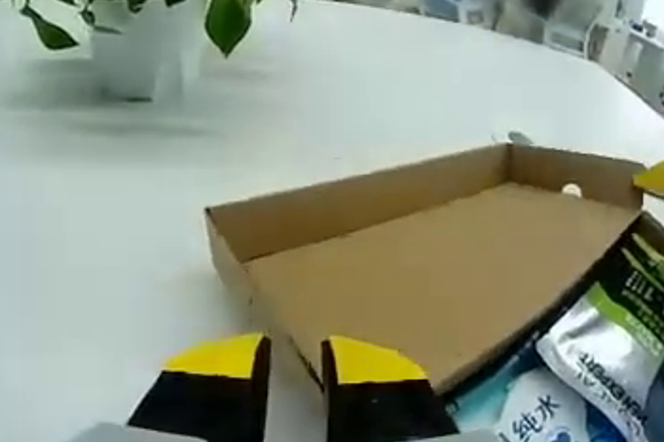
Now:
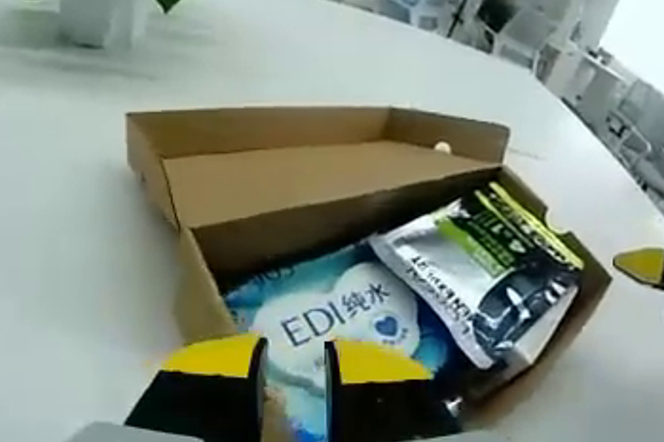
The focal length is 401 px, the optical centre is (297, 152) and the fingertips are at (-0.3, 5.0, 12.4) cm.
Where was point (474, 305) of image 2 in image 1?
[643, 400]
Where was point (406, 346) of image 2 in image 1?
out of view
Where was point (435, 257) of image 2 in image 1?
[600, 348]
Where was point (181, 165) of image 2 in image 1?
[277, 268]
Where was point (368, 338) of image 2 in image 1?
out of view
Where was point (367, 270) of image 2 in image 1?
[533, 379]
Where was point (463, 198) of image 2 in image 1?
[612, 260]
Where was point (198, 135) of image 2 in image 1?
[292, 223]
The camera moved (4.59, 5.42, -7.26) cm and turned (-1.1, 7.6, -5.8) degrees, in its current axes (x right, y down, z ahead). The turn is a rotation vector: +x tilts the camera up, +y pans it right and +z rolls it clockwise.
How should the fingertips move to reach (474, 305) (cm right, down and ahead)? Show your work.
Same point in image 1: (643, 400)
Lens distortion: too large to triangulate
Depth ≈ 22.3 cm
Right of the camera ≈ 11.2 cm
Down from the camera ≈ 9.7 cm
From the fingertips = (right, down, depth) - fingertips = (11.2, 9.7, 22.3) - (-0.3, 5.0, 12.4) = (11.5, 4.7, 9.9) cm
Between the fingers? no
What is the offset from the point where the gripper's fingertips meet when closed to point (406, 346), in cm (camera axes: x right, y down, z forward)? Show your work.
Same point in image 1: out of view, so can't triangulate
Depth ≈ 21.2 cm
Right of the camera ≈ 6.5 cm
Down from the camera ≈ 11.5 cm
From the fingertips = (right, down, depth) - fingertips = (6.5, 11.5, 21.2) - (-0.3, 5.0, 12.4) = (6.8, 6.5, 8.8) cm
Between the fingers? no
